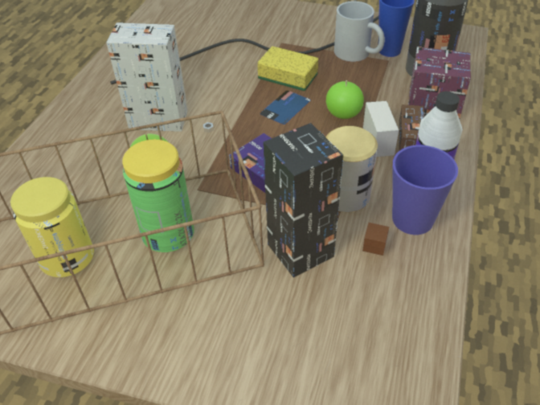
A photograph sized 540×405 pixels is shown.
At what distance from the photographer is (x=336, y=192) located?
2.299ft

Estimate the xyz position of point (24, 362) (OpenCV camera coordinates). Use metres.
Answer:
(-0.291, 0.190, 0.704)

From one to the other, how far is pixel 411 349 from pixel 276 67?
22.78 inches

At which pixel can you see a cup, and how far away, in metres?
[416,200], 0.759 metres

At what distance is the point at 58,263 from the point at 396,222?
1.514ft

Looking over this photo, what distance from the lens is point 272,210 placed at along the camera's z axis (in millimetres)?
745

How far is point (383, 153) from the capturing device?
93.0 centimetres

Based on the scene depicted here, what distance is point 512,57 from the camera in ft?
7.748

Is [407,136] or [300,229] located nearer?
[300,229]

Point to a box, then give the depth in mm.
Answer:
(381,127), 902 mm

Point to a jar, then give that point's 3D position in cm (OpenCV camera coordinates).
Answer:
(51, 224), at (-26.2, 2.7, 71.0)

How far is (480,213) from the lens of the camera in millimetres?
1770

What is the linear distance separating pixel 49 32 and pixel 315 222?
2.221 m

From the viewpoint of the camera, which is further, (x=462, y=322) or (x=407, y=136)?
(x=407, y=136)

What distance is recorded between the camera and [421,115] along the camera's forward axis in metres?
0.950

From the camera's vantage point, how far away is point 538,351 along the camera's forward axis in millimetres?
1441

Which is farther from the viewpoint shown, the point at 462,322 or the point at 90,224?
the point at 90,224

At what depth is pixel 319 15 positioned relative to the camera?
1.254 metres

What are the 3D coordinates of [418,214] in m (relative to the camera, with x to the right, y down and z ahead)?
(0.203, 0.016, 0.782)

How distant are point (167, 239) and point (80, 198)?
0.624ft
